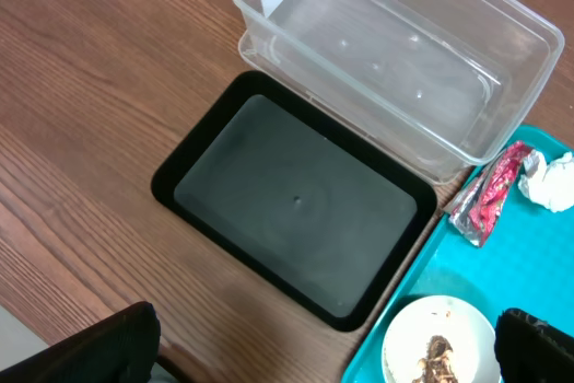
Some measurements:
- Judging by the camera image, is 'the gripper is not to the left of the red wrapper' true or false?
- false
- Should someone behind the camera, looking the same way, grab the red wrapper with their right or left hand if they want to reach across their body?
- left
